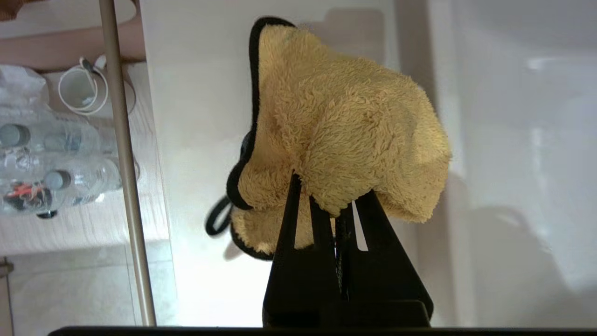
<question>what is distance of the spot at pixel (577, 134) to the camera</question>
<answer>It's roughly 315 mm from the lens.</answer>
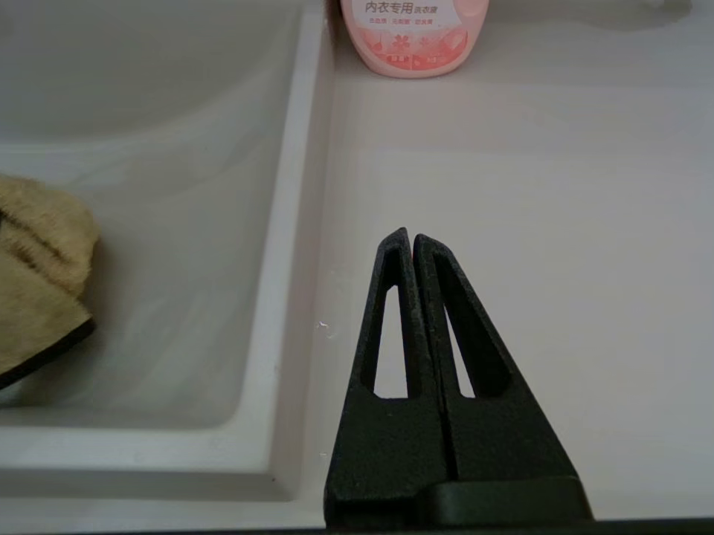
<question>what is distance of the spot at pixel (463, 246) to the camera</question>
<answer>It's roughly 303 mm from the lens.</answer>
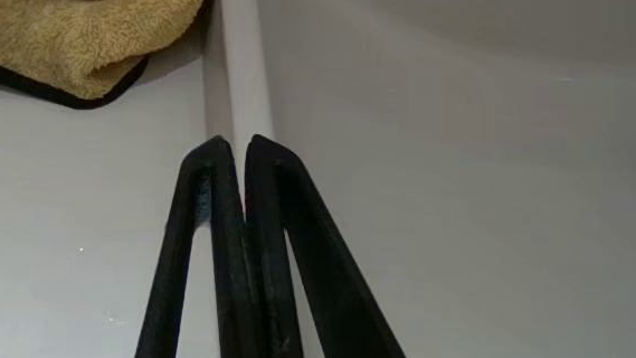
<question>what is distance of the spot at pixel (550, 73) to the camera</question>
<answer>It's roughly 492 mm from the lens.</answer>
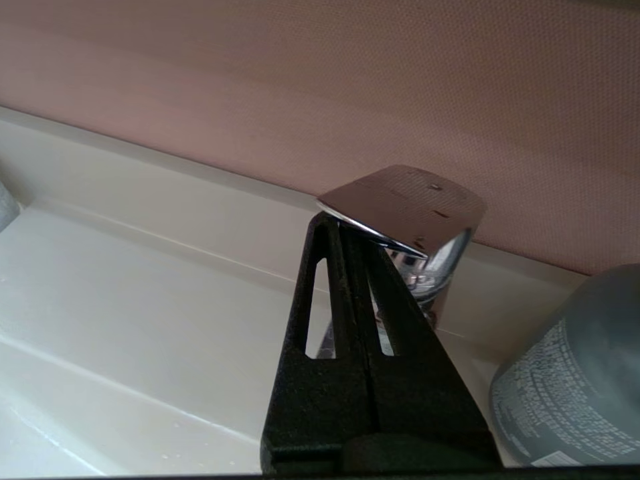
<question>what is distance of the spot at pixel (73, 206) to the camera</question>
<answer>It's roughly 356 mm from the lens.</answer>
